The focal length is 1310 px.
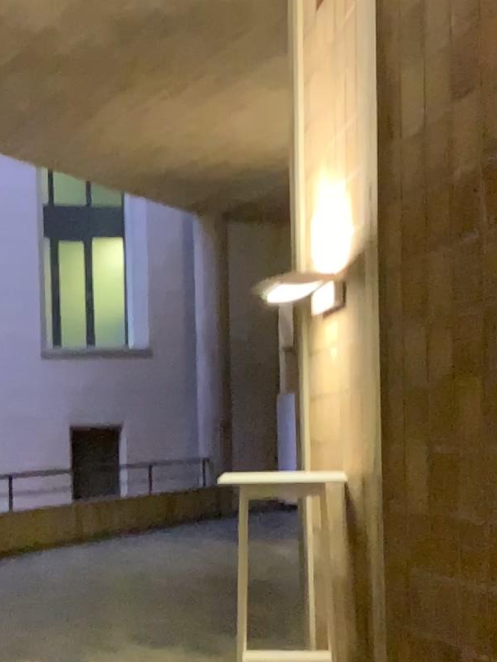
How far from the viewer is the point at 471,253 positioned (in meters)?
4.88

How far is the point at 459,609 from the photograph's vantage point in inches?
195

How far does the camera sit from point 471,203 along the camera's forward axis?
16.0 ft

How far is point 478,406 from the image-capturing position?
4842 millimetres
